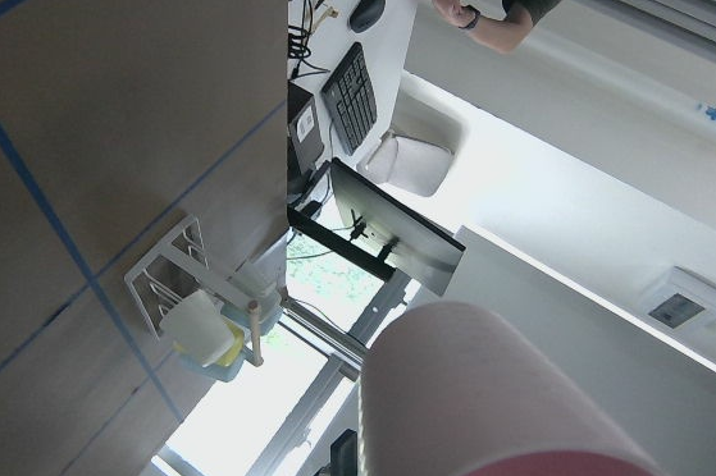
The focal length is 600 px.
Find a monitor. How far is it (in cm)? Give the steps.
Position in the image: (390, 229)
Opposite edges: (333, 192), (454, 272)
Size in pixels = sqrt((454 - 333)**2 + (272 - 192)**2) = 145 px
True size ~ 31.3 cm
Distance from the camera = focal length * true size / size in pixels = 600 * 31.3 / 145 = 129.5 cm
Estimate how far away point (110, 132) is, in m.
0.621
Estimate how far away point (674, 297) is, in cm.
245.1
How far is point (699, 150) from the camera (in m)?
2.303
